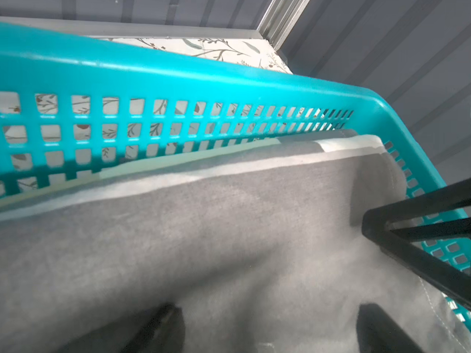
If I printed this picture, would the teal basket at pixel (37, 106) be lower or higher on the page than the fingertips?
Higher.
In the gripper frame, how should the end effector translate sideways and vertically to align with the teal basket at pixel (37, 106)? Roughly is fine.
Left 9 centimetres, then up 7 centimetres.
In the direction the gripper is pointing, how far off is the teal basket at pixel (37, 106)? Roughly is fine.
3 centimetres.
